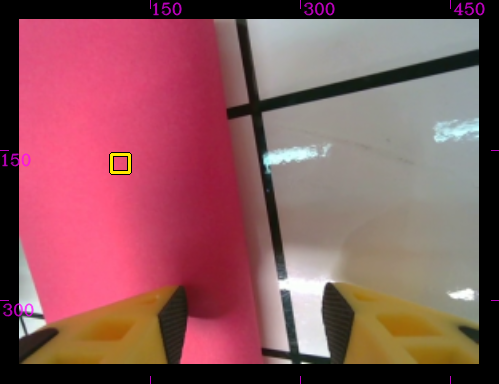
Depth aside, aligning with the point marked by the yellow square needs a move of 47 millimetres to the left and 38 millimetres up.
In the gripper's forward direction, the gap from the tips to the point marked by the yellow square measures 25 millimetres.
